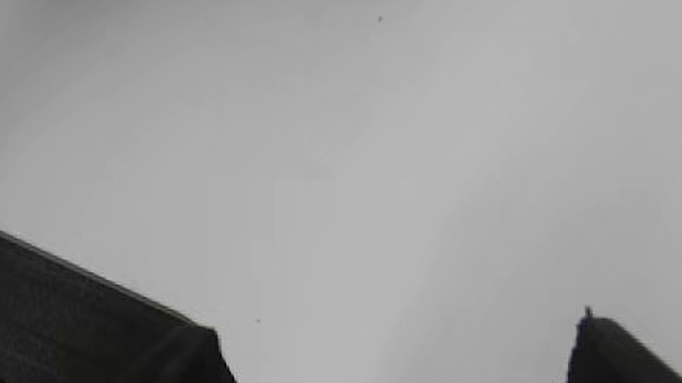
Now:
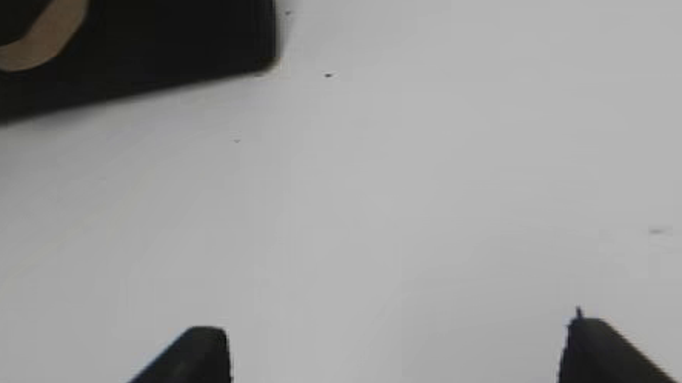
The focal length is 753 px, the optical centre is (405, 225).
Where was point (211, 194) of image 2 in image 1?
[343, 73]
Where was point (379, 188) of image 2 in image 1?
[521, 105]
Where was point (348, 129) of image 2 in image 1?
[501, 29]
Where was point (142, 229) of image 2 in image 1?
[267, 97]
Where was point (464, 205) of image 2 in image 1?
[610, 145]
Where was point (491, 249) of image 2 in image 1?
[629, 204]
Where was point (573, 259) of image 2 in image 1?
out of view
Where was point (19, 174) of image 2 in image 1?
[154, 7]
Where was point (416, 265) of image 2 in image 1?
[543, 202]
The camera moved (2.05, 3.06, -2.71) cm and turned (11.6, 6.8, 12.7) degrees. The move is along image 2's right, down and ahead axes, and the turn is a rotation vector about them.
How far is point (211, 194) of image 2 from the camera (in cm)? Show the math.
Same point in image 1: (343, 73)
Lens distortion: small
Corrected for the turn = (343, 73) rotated by (-11.6, -6.8, -12.7) degrees = (239, 252)
Parallax in y = 252 - 194 = 58 px
Pixels from centre = 252 - 225 = 27 px
Depth = (focal length * move down - pixels from centre * move ahead) / parallax = (753 * 3.06 - 27 * (-2.71)) / 58 = (2304.18 - (-73.17)) / 58 = 2377.35 / 58 = 41.0 cm
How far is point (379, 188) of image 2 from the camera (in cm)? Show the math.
Same point in image 1: (521, 105)
Lens distortion: small
Corrected for the turn = (521, 105) rotated by (-11.6, -6.8, -12.7) degrees = (418, 246)
Parallax in y = 246 - 188 = 58 px
Pixels from centre = 246 - 225 = 21 px
Depth = (focal length * move down - pixels from centre * move ahead) / parallax = (753 * 3.06 - 21 * (-2.71)) / 58 = (2304.18 - (-56.91)) / 58 = 2361.09 / 58 = 40.7 cm
